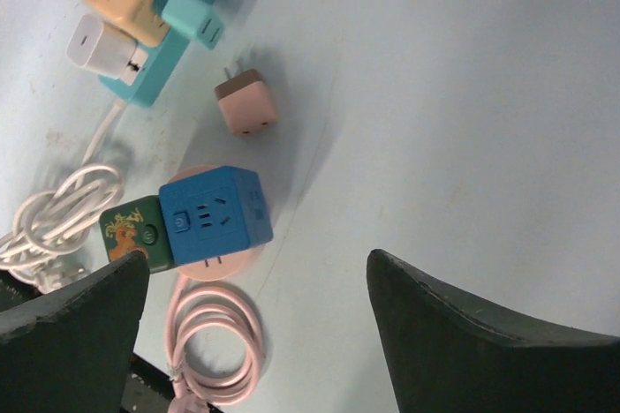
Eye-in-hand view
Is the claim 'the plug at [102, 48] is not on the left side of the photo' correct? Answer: No
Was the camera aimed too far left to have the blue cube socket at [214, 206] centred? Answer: No
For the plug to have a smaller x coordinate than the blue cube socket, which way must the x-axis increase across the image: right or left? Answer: Right
